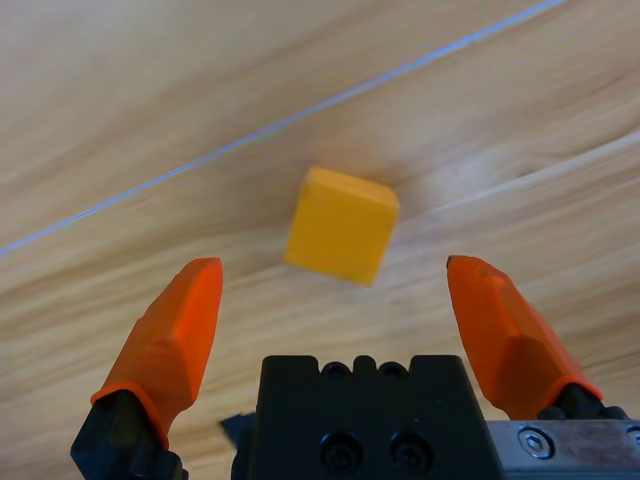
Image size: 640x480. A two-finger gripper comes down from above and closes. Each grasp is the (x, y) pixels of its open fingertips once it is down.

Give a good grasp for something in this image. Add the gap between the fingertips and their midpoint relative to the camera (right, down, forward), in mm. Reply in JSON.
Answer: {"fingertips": [[279, 197], [404, 233]], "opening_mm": 63, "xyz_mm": [11, -16, 191]}

